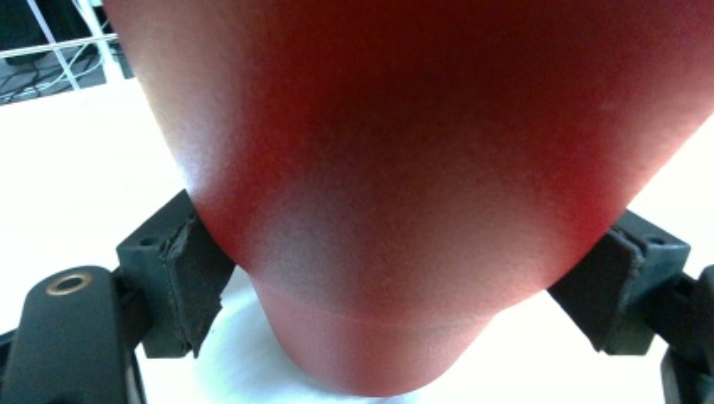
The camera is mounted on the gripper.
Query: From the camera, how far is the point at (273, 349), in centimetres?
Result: 13.0 cm.
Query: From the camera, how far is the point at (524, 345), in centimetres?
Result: 13.9 cm.
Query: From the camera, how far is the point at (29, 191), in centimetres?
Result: 18.4 cm.
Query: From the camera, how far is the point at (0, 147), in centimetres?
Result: 20.8 cm.
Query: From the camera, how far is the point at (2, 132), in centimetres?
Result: 21.9 cm.
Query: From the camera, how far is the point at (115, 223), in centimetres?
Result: 17.1 cm.
